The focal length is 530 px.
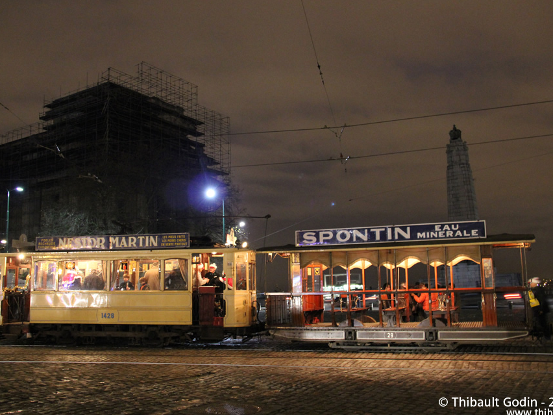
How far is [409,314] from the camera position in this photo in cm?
1610

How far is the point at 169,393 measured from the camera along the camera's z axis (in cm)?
949

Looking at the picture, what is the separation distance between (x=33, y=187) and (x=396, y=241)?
54.0m

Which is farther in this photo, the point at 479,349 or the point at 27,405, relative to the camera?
the point at 479,349

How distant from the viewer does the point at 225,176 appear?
58.4 m

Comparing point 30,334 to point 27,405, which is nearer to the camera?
point 27,405

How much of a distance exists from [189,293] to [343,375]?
22.9 feet

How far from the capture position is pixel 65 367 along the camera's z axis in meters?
12.6

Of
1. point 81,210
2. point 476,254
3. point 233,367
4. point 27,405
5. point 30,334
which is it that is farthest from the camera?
point 81,210

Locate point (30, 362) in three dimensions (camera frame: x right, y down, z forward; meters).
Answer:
(-6.33, 3.98, 13.48)

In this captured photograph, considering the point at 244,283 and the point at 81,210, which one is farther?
the point at 81,210

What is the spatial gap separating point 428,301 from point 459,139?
2260cm

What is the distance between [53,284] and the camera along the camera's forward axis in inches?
712

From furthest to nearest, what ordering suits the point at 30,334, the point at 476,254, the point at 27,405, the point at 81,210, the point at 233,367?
the point at 81,210 → the point at 30,334 → the point at 476,254 → the point at 233,367 → the point at 27,405

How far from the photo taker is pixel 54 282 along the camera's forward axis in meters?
18.1

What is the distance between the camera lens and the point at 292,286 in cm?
1660

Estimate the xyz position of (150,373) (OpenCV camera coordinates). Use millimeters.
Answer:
(-2761, 3633, 11505)

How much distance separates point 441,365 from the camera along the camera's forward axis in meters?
12.3

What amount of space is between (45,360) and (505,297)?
2969cm

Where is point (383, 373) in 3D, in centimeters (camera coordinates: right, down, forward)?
(228, 351, 1130)

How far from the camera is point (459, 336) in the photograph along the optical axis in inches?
568

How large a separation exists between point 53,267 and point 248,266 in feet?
22.7

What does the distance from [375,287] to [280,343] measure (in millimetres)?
3829
